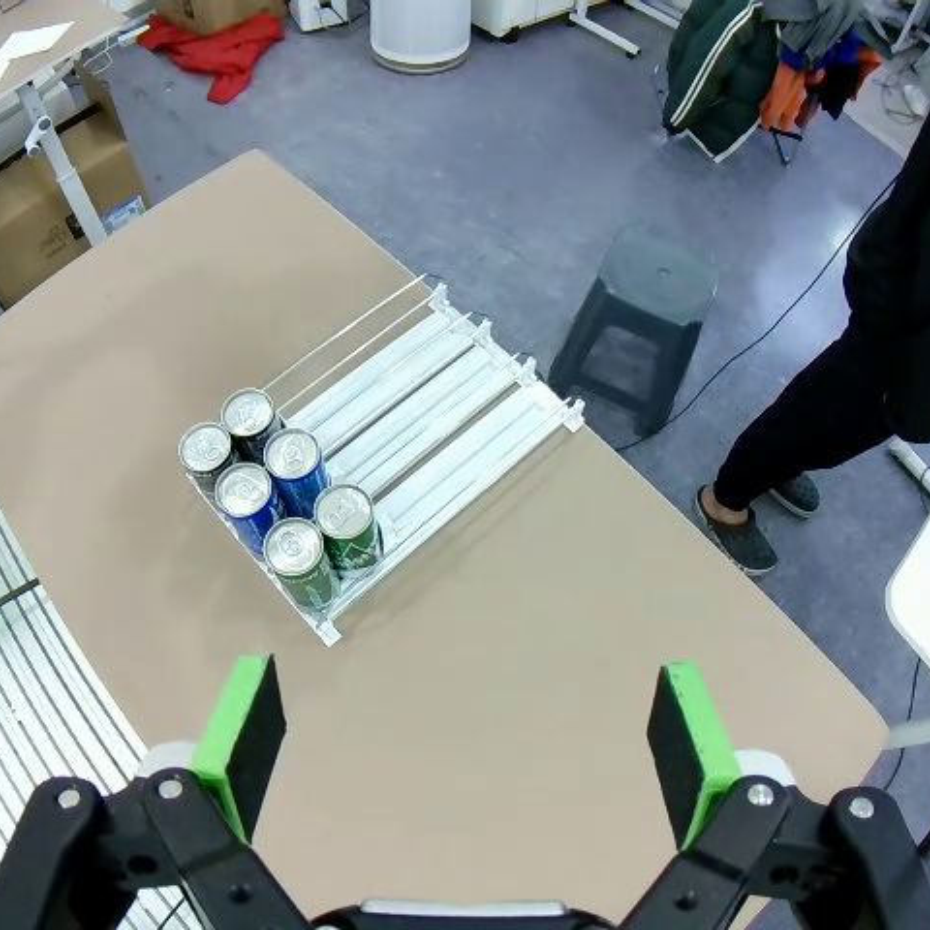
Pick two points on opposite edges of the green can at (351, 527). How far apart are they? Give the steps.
Actual size ≈ 4.5 cm
Endpoints: (325, 535), (375, 520)
Apparent size = √((375 - 325)² + (535 - 520)²) = 52 px
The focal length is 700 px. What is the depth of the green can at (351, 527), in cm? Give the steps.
Distance from the camera = focal length · actual size / apparent size = 700 · 4.5 / 52 = 60.6 cm
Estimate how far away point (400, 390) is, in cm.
80.1
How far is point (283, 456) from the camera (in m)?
0.61
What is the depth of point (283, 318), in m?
0.85
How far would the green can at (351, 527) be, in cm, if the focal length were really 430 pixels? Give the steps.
Distance from the camera = focal length · actual size / apparent size = 430 · 4.5 / 52 = 37.2 cm
